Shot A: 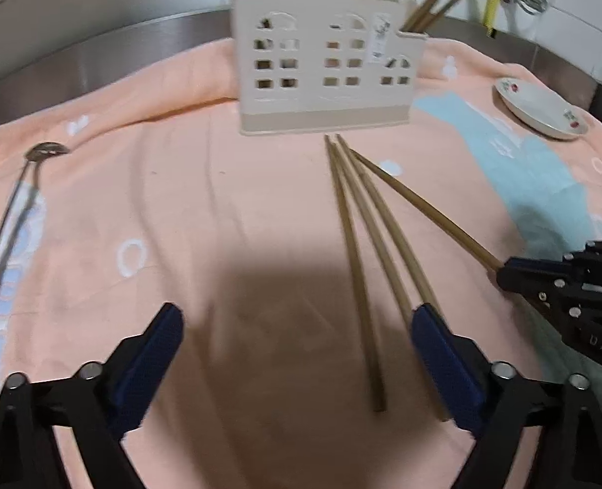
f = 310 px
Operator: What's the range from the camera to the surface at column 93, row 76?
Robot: 25.8 cm.
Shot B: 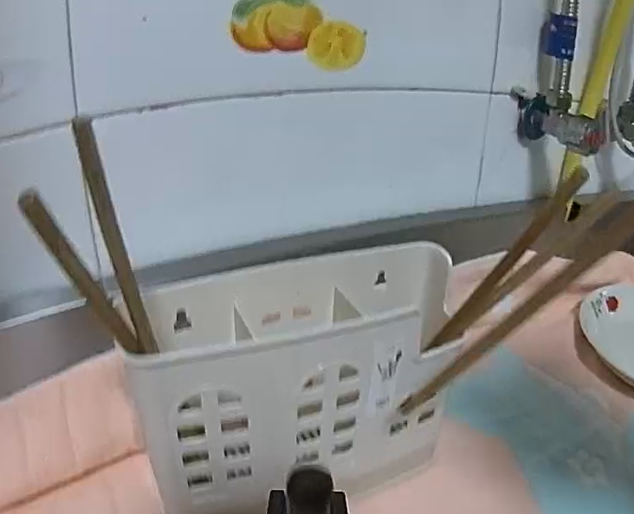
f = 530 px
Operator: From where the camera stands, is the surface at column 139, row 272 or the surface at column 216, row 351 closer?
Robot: The surface at column 216, row 351.
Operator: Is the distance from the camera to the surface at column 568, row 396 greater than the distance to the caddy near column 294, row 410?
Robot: Yep.
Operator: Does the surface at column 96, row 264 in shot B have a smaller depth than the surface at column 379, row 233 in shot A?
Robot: Nope.
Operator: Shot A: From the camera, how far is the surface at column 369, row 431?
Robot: 12.7 cm.
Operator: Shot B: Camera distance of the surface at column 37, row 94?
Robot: 27.4 cm.
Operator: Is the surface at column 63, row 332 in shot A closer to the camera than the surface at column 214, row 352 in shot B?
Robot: Yep.
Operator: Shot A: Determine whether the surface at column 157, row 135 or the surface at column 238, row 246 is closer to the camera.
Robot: The surface at column 238, row 246.
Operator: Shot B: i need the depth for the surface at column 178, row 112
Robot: 32.3 cm.
